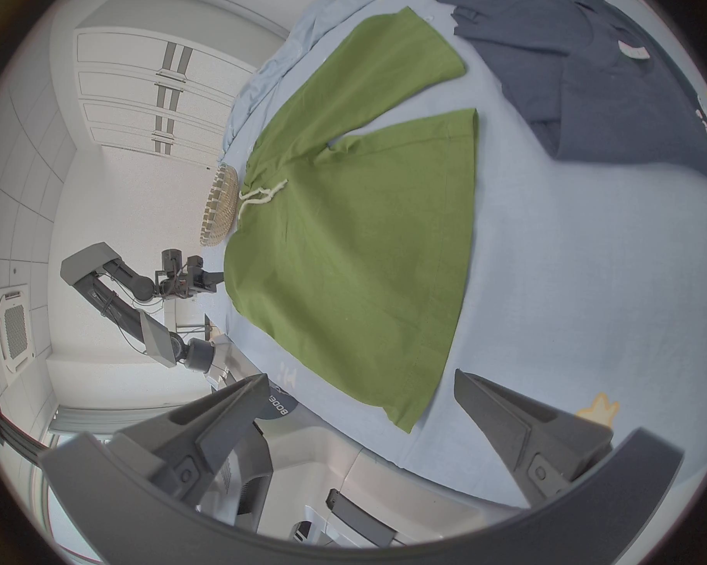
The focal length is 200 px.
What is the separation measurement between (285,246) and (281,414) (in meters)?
0.233

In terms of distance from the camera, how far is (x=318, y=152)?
240 mm

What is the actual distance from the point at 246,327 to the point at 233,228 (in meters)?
0.311

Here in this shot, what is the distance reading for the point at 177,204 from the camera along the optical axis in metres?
2.124

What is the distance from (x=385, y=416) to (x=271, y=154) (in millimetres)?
404

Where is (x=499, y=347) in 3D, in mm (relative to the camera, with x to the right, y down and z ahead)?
(95, 43, 109)

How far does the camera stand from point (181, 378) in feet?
8.164

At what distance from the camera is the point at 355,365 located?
0.591 ft

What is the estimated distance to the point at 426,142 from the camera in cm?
14.1

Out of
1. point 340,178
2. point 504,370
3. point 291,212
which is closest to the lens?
point 504,370

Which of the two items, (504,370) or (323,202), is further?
(323,202)

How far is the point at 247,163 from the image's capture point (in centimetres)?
43.1

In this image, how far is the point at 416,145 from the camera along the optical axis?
148 mm

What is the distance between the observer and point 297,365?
0.256 meters

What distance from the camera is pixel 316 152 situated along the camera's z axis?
0.240m

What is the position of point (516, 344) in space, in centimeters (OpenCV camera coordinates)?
(10.3, 4.0, 10.2)

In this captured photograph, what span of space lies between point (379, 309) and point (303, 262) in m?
0.128

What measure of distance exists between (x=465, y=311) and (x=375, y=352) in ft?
0.275

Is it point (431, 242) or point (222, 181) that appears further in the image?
point (222, 181)

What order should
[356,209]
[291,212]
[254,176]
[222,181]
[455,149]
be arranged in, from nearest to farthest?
[455,149]
[356,209]
[291,212]
[254,176]
[222,181]

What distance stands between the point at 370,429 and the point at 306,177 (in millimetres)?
296

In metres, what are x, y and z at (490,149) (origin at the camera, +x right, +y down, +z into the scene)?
(0.103, -0.100, 0.114)
